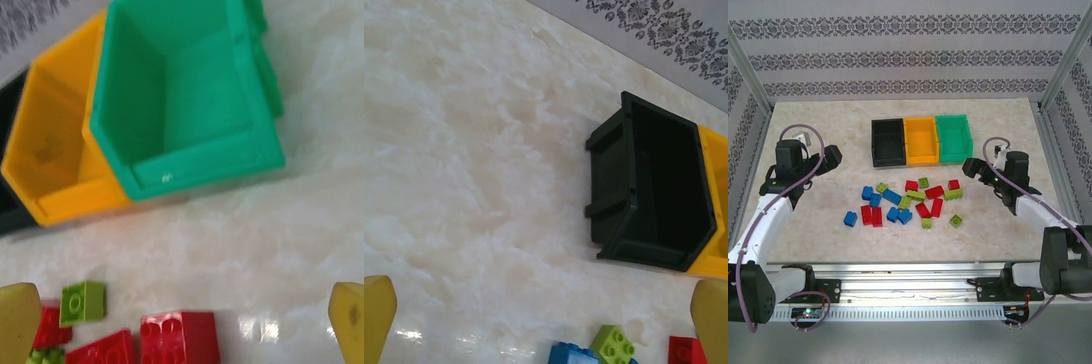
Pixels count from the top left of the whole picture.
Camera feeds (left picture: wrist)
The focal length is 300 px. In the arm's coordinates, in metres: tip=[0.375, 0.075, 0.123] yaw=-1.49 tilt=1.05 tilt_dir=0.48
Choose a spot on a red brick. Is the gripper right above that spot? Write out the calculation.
Red brick: pixel (180, 334)
Where the gripper would land: (289, 316)
Offset right in the picture: about -0.053 m
Offset up in the picture: about -0.009 m
Picture right, in the arm's axes = (cos(yaw), sin(yaw)) = (cos(-1.49), sin(-1.49)) = (0.081, -0.997)
Picture up, in the arm's axes = (-sin(yaw), cos(yaw)) = (0.997, 0.081)
Move = offset right * picture right + offset up * picture up = -0.053 * (0.081, -0.997) + (-0.009) * (0.997, 0.081) = (-0.013, 0.052) m
Goal = tip + move = (0.375, 0.075) + (-0.013, 0.052) = (0.362, 0.127) m
Distance to move = sqrt((-0.013)^2 + 0.052^2) = 0.054 m
Lined up (within 0.02 m)? 0.054 >= 0.02, so no
